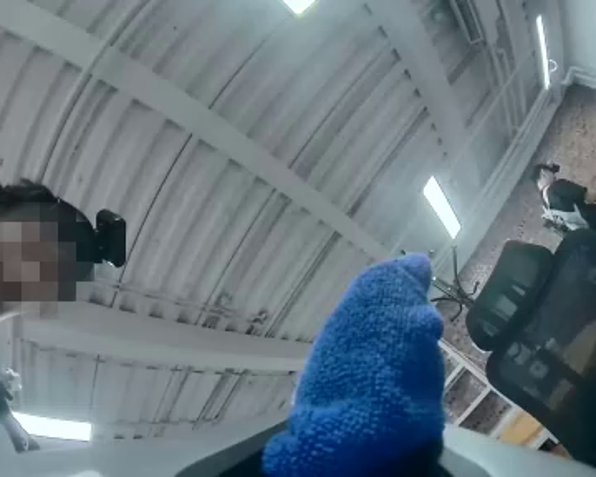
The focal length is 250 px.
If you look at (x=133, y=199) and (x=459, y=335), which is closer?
(x=133, y=199)

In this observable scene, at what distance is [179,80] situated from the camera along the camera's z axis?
142.7cm

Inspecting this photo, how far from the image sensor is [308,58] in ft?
5.546

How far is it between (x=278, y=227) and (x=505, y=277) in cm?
178.9

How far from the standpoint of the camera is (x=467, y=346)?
252.2 centimetres

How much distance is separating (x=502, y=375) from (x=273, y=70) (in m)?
2.049

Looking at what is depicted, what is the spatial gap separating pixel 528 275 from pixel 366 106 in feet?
6.508

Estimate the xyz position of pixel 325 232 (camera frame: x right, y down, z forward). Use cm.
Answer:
(25.7, -5.9, 240.8)

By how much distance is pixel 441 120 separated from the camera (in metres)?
2.369

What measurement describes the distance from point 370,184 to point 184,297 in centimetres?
195.8

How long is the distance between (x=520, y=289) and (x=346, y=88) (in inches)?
76.49

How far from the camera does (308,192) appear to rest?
1862mm

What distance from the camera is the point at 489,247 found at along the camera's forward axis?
2.796m

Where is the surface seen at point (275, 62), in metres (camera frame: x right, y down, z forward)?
(-0.182, -1.201, 1.615)

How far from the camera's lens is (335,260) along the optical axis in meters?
2.612

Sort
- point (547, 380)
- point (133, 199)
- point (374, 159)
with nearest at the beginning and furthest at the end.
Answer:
point (547, 380) < point (133, 199) < point (374, 159)

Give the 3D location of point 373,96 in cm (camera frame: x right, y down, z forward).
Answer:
(60.1, -124.1, 202.9)

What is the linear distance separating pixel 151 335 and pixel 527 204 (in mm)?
4421

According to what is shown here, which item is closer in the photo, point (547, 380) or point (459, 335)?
point (547, 380)

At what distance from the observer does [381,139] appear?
2.252 m

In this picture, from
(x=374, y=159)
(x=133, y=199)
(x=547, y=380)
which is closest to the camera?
(x=547, y=380)

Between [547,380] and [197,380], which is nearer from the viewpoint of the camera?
[547,380]

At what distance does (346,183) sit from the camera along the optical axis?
228.5 centimetres
